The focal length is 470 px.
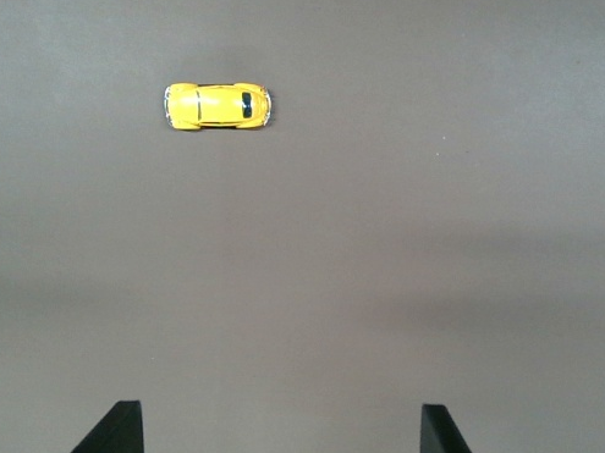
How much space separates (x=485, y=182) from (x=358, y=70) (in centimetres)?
19.2

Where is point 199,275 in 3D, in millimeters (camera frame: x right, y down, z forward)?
(-122, 59, 565)

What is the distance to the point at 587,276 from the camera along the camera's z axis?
21.94 inches

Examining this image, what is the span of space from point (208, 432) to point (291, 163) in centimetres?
36.4

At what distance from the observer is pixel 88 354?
58.8cm

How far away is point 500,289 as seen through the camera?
56.2 cm

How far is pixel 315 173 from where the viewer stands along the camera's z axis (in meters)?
0.540

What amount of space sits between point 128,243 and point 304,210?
8.26 inches

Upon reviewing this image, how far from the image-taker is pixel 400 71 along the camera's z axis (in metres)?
0.516

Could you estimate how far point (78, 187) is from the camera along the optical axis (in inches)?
21.52

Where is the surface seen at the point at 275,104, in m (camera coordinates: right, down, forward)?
(-0.029, -0.134, 0.526)

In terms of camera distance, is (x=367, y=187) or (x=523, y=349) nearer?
(x=367, y=187)

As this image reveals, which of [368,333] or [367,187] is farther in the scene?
[368,333]

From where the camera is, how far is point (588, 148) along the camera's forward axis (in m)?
0.528

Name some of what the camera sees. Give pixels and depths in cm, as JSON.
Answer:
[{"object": "car", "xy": [218, 108], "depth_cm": 49.3}]

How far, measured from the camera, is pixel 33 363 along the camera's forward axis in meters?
0.591

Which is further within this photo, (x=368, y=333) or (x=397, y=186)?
(x=368, y=333)

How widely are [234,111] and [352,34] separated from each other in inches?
5.98
